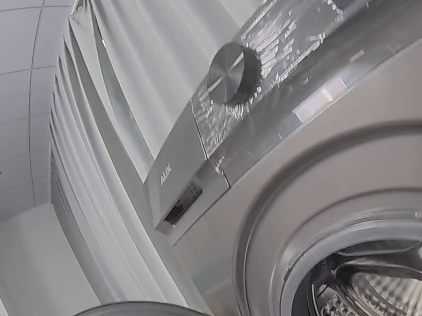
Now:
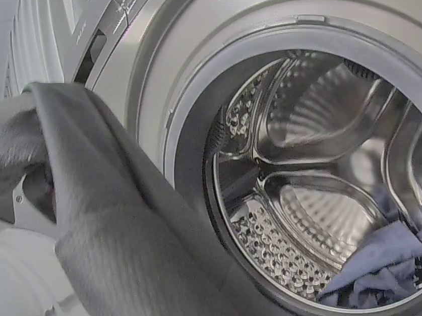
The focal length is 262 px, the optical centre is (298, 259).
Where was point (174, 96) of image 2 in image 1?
[286, 253]
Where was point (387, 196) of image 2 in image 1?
out of view
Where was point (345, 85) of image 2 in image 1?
hidden
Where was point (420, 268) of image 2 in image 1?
out of view
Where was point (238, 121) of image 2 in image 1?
hidden
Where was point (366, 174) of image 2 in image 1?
out of view
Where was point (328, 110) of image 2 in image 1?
hidden
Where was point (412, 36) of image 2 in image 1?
out of view
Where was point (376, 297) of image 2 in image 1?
out of view
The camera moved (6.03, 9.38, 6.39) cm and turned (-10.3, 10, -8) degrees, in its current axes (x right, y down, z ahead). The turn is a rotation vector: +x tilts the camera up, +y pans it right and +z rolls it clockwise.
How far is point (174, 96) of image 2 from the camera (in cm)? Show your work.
Same point in image 1: (286, 253)
Lens distortion: too large to triangulate
Depth ≈ 21.1 cm
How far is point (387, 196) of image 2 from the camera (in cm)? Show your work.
Same point in image 1: out of view, so can't triangulate
Depth ≈ 43.4 cm
